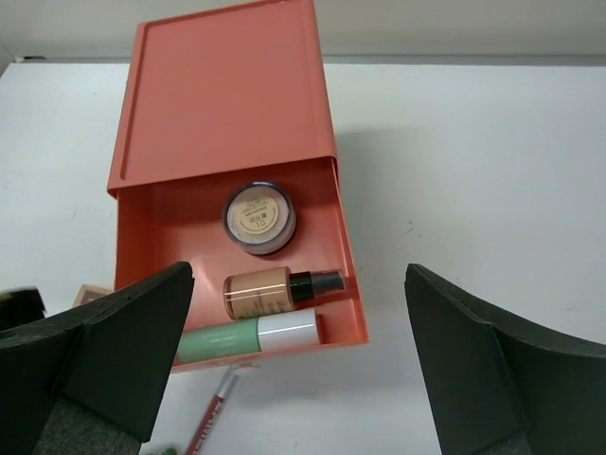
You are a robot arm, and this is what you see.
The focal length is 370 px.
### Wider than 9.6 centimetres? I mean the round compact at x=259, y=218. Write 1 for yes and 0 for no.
0

